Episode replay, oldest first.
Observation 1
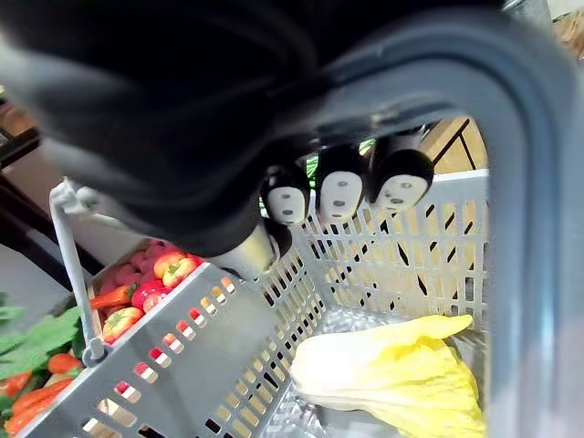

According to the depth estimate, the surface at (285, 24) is 4.7 centimetres from the camera.
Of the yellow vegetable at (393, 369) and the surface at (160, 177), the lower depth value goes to the surface at (160, 177).
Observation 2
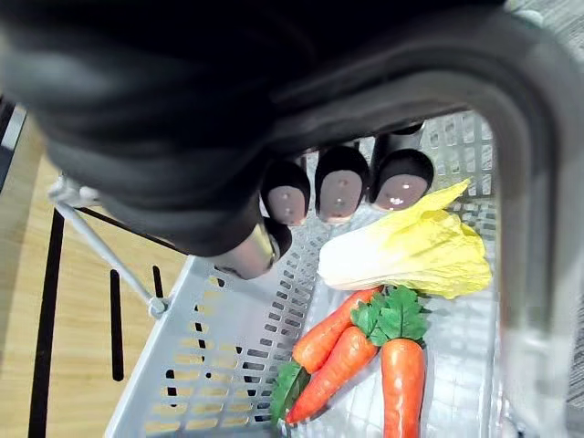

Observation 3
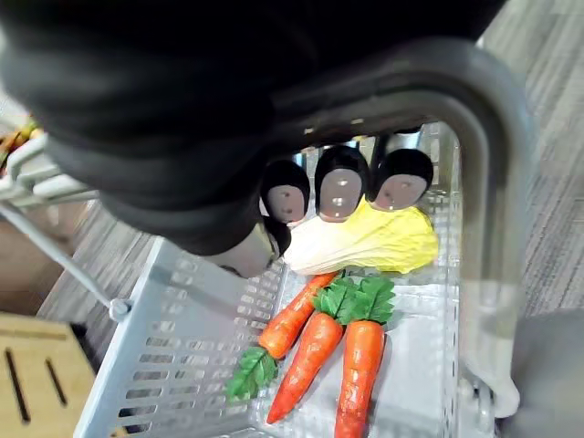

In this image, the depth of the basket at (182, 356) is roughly 26.1 centimetres.
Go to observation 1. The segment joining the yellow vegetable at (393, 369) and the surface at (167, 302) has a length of 20.2 centimetres.
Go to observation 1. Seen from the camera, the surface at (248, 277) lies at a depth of 10.9 centimetres.
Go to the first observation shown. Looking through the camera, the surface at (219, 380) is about 26.3 centimetres away.
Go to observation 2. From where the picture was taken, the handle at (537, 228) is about 4.9 centimetres away.
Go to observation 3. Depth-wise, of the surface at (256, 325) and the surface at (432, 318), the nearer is the surface at (432, 318).
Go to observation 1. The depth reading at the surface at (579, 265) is 4.3 centimetres.
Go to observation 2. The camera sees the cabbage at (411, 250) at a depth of 25.0 centimetres.
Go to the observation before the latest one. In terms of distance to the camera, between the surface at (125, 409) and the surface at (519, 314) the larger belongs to the surface at (125, 409).
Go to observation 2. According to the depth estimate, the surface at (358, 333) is 27.4 centimetres from the camera.
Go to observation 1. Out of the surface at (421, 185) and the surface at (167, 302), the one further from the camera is the surface at (167, 302).
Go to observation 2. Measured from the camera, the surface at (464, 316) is 24.8 centimetres away.
